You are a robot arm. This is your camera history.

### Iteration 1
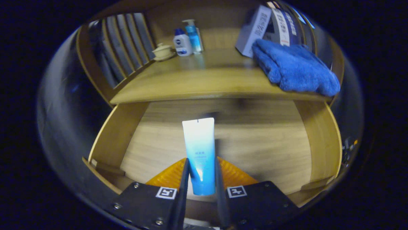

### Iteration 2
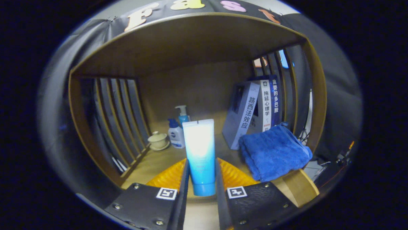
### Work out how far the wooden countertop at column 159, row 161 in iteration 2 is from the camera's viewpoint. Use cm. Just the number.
34.2

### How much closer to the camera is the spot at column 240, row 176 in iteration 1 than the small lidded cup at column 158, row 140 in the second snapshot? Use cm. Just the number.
31.1

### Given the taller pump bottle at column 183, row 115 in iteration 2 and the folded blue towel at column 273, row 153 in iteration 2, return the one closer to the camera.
folded blue towel

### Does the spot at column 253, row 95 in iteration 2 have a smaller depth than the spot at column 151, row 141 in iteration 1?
No.

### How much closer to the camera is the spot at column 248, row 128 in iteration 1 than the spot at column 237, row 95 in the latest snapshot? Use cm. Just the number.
15.5

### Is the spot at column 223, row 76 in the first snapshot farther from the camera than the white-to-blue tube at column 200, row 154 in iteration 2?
Yes.

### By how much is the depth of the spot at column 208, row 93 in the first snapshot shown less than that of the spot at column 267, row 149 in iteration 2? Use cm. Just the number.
7.7

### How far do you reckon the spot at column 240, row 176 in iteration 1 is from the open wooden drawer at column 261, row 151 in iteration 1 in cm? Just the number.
13.7

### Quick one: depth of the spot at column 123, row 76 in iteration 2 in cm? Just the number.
31.1

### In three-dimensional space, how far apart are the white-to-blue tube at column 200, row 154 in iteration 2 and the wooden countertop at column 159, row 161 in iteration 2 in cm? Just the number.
30.1

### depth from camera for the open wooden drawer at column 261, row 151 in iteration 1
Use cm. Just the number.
19.6

